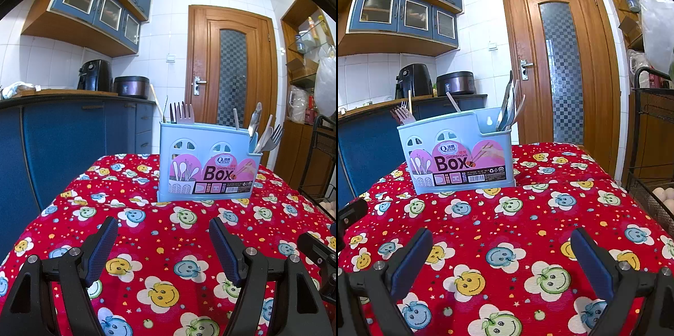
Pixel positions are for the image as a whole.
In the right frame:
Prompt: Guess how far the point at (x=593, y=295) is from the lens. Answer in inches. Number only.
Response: 3.9

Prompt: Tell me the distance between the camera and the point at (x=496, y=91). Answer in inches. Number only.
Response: 55.7

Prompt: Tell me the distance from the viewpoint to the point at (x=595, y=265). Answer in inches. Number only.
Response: 2.8

